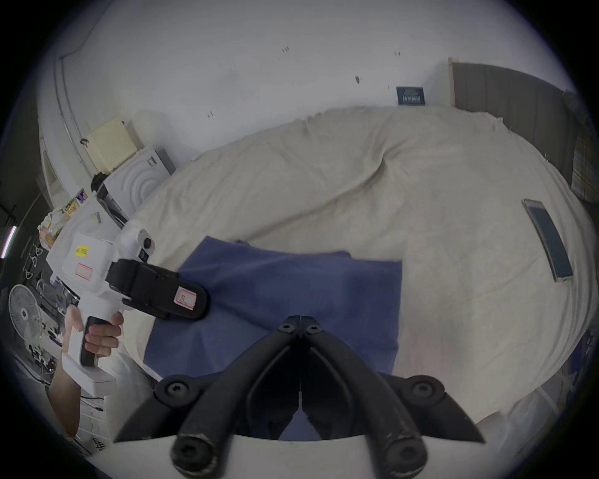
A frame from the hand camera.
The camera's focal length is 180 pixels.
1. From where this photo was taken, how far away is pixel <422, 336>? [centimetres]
11.7 centimetres
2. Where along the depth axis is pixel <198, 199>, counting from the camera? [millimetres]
445 millimetres
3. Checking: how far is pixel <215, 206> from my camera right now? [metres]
0.376 metres
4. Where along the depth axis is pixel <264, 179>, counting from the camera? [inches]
15.1 inches
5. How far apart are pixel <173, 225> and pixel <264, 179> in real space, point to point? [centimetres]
27.0 centimetres
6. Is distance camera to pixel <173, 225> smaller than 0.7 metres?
yep
